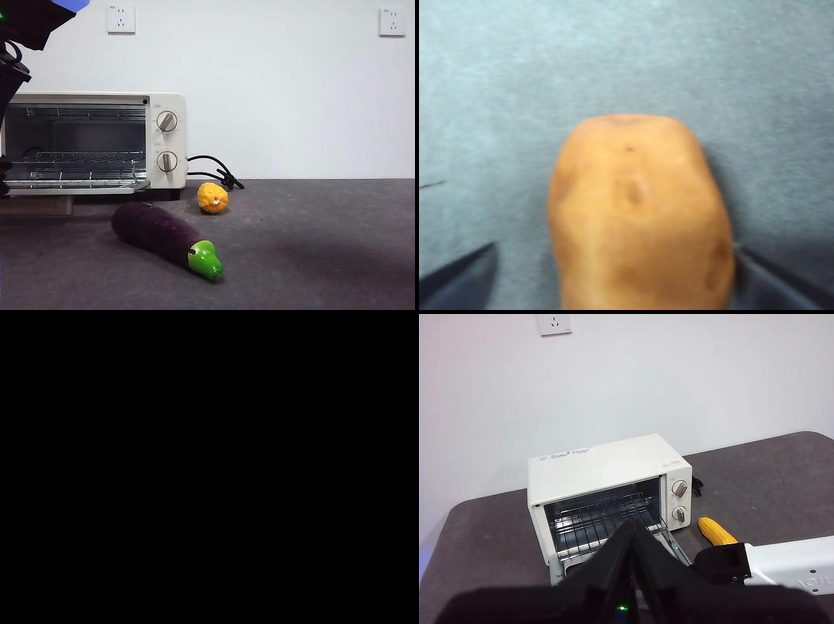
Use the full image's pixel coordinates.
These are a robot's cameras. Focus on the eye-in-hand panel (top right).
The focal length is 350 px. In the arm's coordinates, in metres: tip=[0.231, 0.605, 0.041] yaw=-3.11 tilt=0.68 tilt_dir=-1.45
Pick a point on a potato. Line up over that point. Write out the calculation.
Potato: at (639, 239)
Spot straight below the gripper: (619, 251)
Offset right in the image ≈ 0.008 m
Offset up in the image ≈ -0.001 m
Image right, in the arm's axes = (cos(yaw), sin(yaw)) = (cos(-3.11), sin(-3.11)) = (-1.000, -0.032)
Image up, in the arm's axes = (-sin(yaw), cos(yaw)) = (0.032, -1.000)
Move = offset right · image right + offset up · image up = 0.008 · (-1.000, -0.032) + (-0.001) · (0.032, -1.000) = (-0.008, 0.001) m
Goal = tip + move = (0.231, 0.605) + (-0.008, 0.001) = (0.223, 0.606) m
Distance to move = √((-0.008)² + 0.001²) = 0.008 m
Lined up before the move (within 0.02 m)? 0.008 < 0.02, so yes
